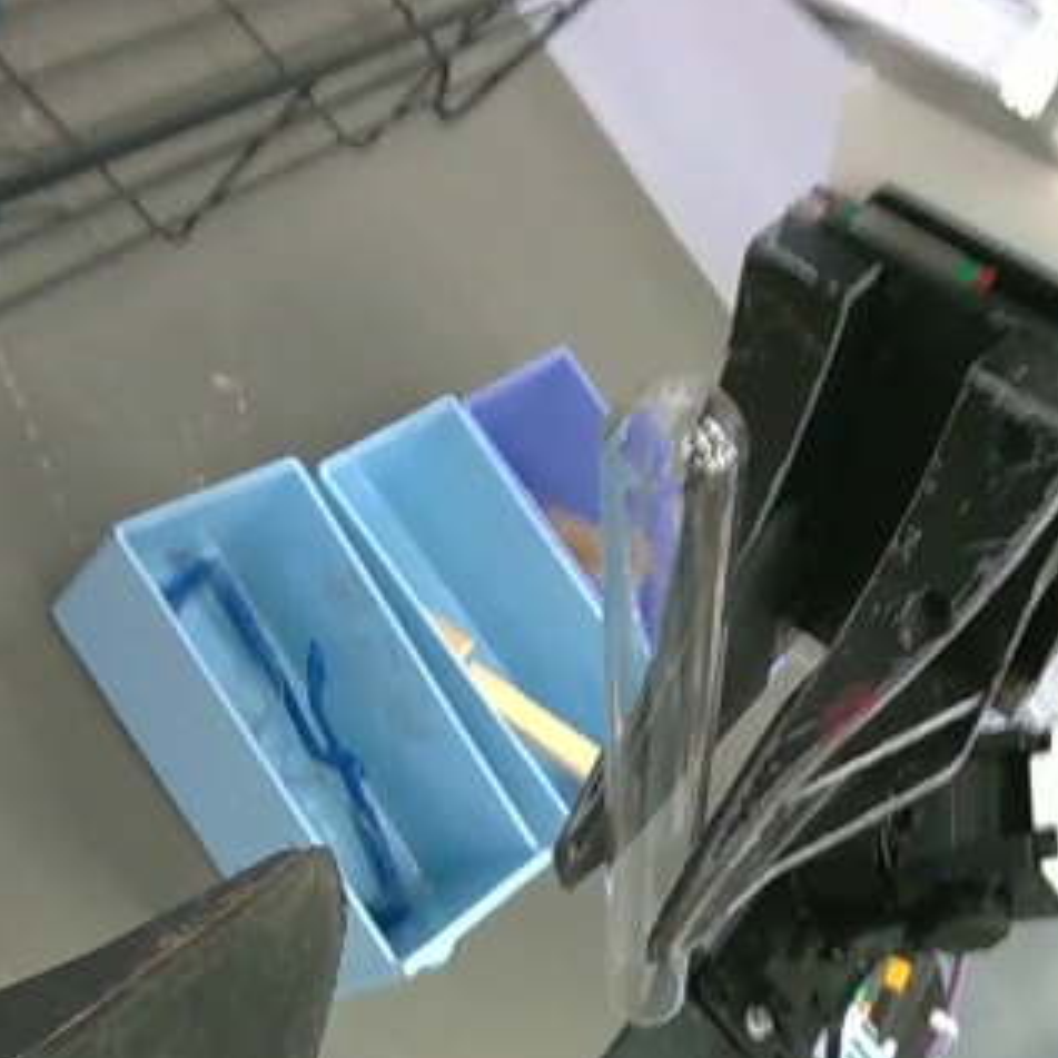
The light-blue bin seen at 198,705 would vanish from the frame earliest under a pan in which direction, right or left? right
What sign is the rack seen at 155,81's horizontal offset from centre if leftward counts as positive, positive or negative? positive
